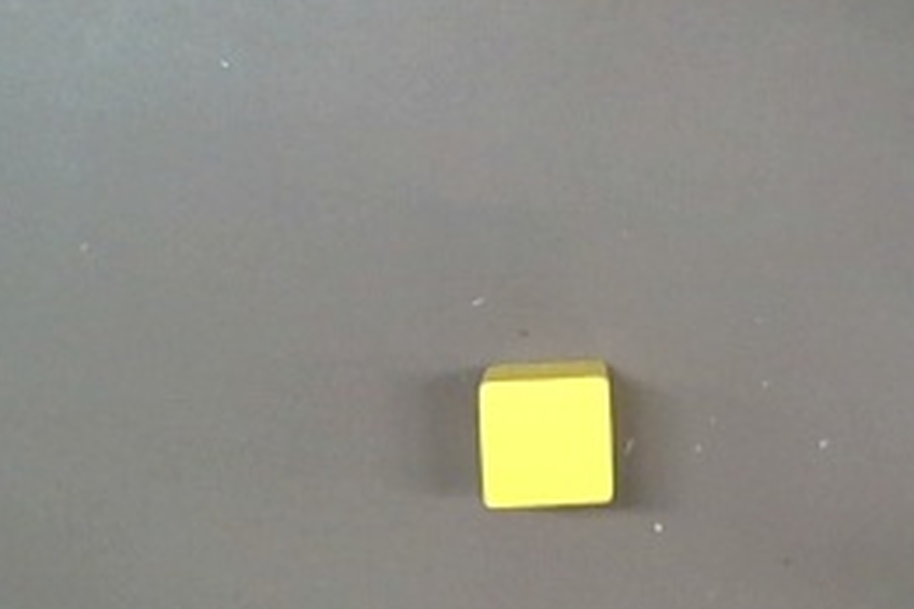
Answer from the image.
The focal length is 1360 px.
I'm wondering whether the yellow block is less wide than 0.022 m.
No
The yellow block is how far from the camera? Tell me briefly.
Estimated at 0.517 m.
